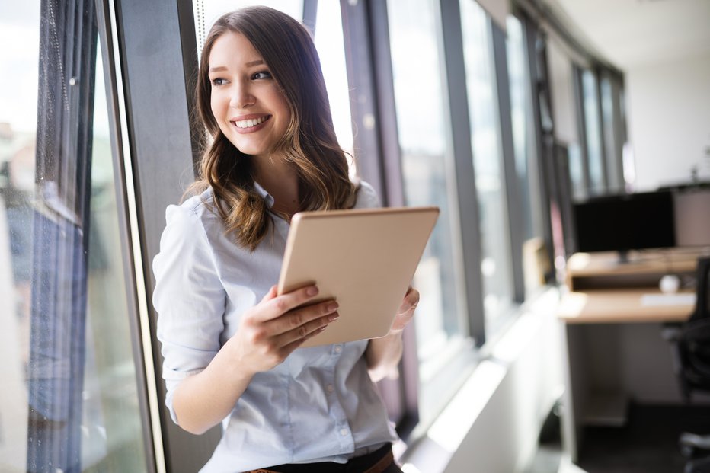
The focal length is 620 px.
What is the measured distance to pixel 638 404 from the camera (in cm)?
415

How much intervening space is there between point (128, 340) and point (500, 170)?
3866 mm

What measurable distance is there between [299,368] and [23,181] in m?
0.58

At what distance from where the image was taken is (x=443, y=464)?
2141 millimetres

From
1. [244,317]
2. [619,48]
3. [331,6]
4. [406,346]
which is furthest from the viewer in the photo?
[619,48]

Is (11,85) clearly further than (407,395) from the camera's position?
No

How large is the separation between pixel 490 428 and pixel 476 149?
2.03 m

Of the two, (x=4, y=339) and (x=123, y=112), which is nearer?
(x=4, y=339)

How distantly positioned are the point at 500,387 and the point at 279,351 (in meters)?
2.39

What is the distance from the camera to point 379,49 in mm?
2459

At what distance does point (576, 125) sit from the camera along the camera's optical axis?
7977 millimetres

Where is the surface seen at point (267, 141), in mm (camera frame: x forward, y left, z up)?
(1114, 157, 171)

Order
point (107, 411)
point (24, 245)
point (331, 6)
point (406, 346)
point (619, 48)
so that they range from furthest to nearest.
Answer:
point (619, 48) > point (406, 346) > point (331, 6) > point (107, 411) > point (24, 245)

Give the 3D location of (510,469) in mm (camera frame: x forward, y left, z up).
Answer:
(3076, -772, -1155)

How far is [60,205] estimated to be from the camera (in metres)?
1.15

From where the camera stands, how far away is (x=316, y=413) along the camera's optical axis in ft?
3.69

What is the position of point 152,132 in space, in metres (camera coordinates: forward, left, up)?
(1.26, 0.41, 0.21)

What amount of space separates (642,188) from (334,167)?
10.6 metres

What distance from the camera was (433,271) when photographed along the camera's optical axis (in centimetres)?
351

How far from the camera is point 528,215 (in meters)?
5.70

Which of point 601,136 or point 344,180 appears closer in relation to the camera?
point 344,180

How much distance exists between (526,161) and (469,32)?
1681 mm

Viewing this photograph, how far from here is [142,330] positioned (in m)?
1.29
